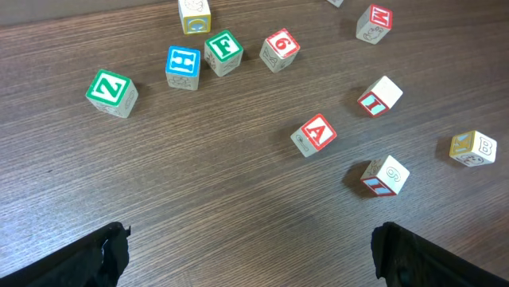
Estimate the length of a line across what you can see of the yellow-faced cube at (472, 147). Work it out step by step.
Real span ≈ 4.3 cm
Opposite edges: (472, 131), (472, 166)
Span in the image = 166 - 131 = 35 px
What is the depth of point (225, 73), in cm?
28.4
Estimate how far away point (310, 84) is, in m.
0.303
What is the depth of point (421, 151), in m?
0.311
